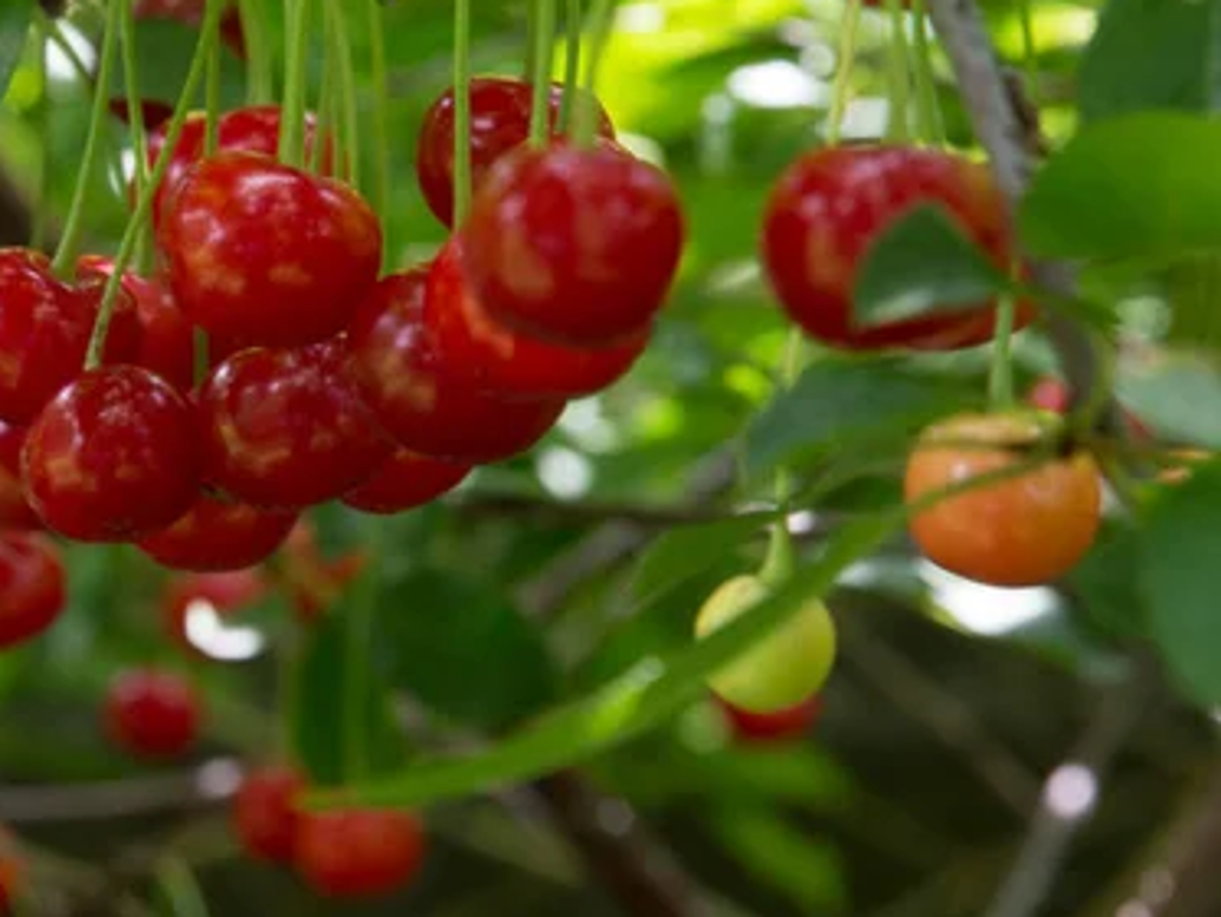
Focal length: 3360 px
Question: Which has the larger distance to the camera, the unripe yellow-green cherry at (774, 653) or the bright red ripe cherry at (852, 224)?
Answer: The unripe yellow-green cherry is further.

Question: Depth estimate for the spot at pixel (502, 280), please.
Answer: I'd say 27.3 cm.

Question: How far is the spot at pixel (623, 185) from where the picture was taken?
Answer: Somewhere near 27.1 cm.

